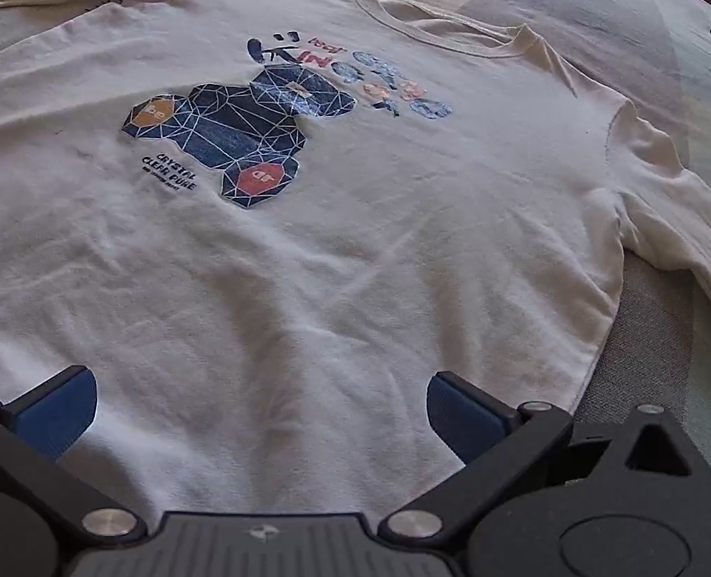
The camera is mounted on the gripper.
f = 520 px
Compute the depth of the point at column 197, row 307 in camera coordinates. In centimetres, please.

Approximately 19.4 centimetres

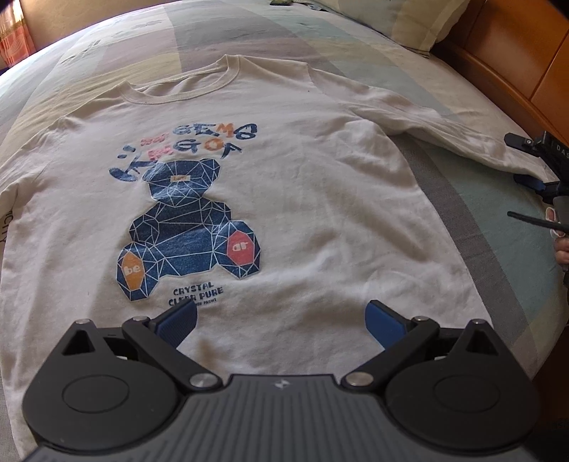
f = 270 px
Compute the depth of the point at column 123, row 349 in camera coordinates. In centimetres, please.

Approximately 7.9 centimetres

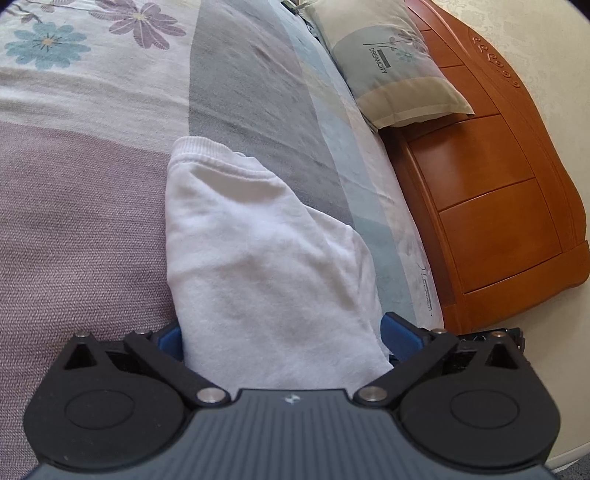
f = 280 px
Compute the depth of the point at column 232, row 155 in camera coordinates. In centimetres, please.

Approximately 16.1 centimetres

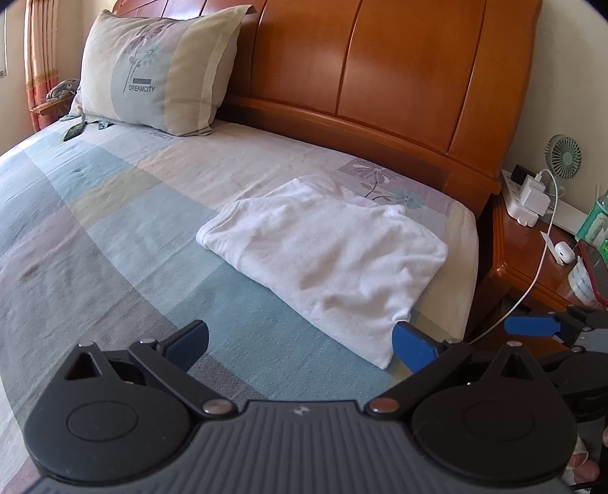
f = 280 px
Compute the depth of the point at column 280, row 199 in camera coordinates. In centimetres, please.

Approximately 38.4 centimetres

